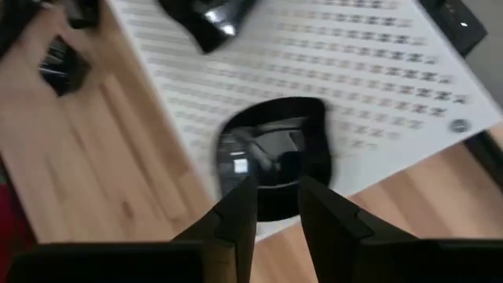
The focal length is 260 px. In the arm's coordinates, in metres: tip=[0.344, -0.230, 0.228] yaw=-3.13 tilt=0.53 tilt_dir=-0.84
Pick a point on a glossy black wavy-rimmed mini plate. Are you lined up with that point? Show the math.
Glossy black wavy-rimmed mini plate: pixel (273, 148)
Where the gripper would land: (331, 162)
Offset right in the image ≈ -0.026 m
Offset up in the image ≈ 0.016 m
Image right, in the arm's axes = (cos(yaw), sin(yaw)) = (cos(-3.13), sin(-3.13)) = (-1.000, -0.012)
Image up, in the arm's axes = (-sin(yaw), cos(yaw)) = (0.012, -1.000)
Move = offset right × image right + offset up × image up = -0.026 × (-1.000, -0.012) + 0.016 × (0.012, -1.000) = (0.026, -0.016) m
Target = tip + move = (0.344, -0.230) + (0.026, -0.016) = (0.370, -0.246) m
Length of the move = √(0.026² + (-0.016)²) = 0.031 m
Lined up (within 0.02 m)? 0.031 ≥ 0.02, so no
